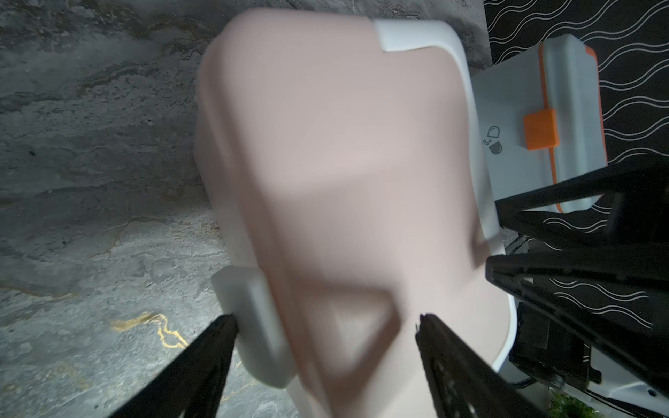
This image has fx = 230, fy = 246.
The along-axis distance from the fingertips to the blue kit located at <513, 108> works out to 11 in.
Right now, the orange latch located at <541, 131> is 15 in from the gripper tips.
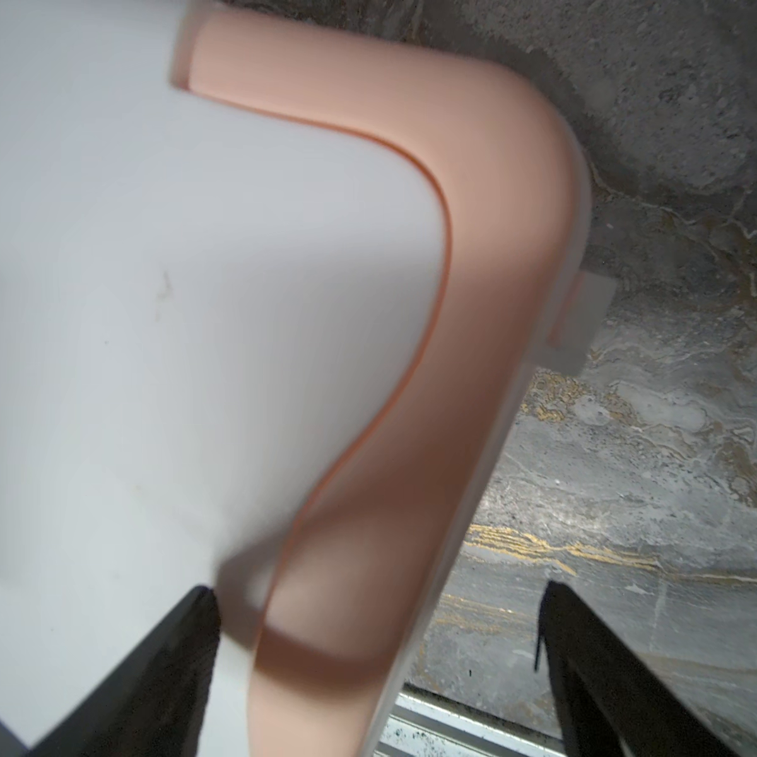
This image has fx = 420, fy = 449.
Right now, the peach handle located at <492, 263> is 3 in from the gripper tips.
